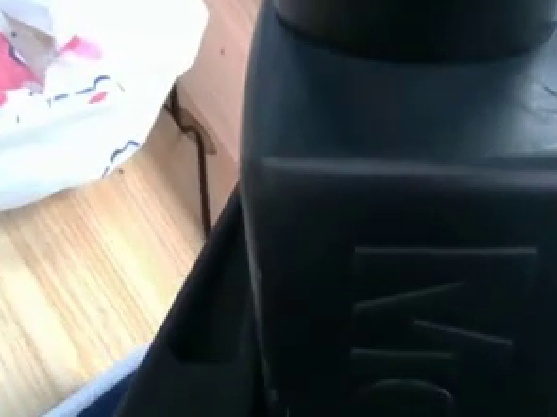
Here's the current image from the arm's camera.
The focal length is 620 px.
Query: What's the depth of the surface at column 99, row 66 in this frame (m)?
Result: 0.289 meters
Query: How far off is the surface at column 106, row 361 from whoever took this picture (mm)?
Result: 229 millimeters
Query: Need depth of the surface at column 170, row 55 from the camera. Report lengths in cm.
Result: 29.4 centimeters
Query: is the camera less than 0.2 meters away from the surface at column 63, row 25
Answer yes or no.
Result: No
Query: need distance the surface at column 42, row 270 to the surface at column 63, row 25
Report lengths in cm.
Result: 13.8 centimeters
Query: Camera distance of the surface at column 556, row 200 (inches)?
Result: 2.0 inches
